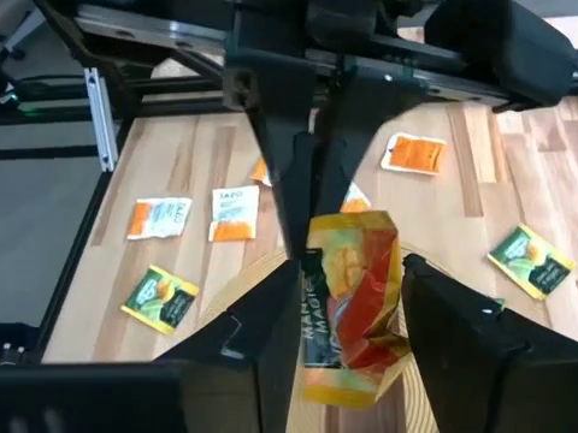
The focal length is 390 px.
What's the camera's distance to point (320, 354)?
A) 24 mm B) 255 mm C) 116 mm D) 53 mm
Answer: C
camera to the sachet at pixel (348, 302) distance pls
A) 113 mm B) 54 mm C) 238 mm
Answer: A
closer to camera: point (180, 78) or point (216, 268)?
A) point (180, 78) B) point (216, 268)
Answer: B
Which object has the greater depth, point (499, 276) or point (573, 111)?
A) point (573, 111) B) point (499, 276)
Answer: A
